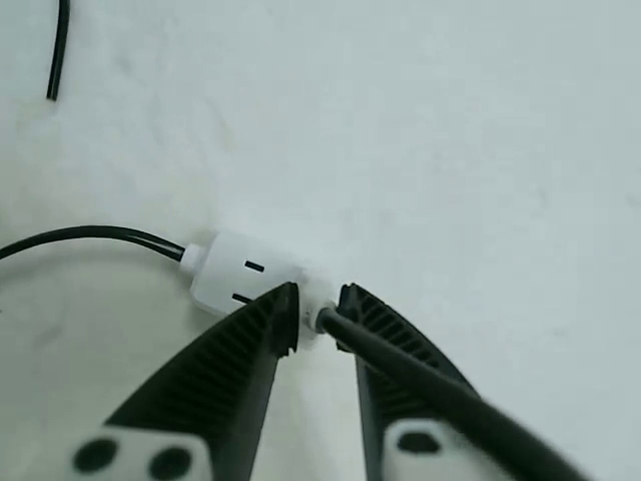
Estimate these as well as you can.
Compute the depth of the white socket block at x=231, y=273 in camera coordinates. Report lengths in cm.
=> The camera is 16.6 centimeters from the white socket block at x=231, y=273.
Range to the spot at x=588, y=272 in cm?
=> Roughly 18.3 centimeters.
I need the actual distance from the spot at x=170, y=188 to the white socket block at x=231, y=273, not the on-screen one. Report lengths in cm.
=> It's about 4.5 centimeters.
Report the point-to-point distance between the spot at x=141, y=374 and the spot at x=588, y=272. Report lengths in cm.
=> Around 18.2 centimeters.
What distance separates the spot at x=215, y=230 from the spot at x=488, y=386 in cm?
=> The distance is about 12.5 centimeters.
I'd like to know the distance between the spot at x=355, y=134 and the spot at x=545, y=34. Report lengths in cm.
=> ~8.7 centimeters
What distance is the spot at x=545, y=34 from the camera at in cm?
=> Approximately 18.4 centimeters.
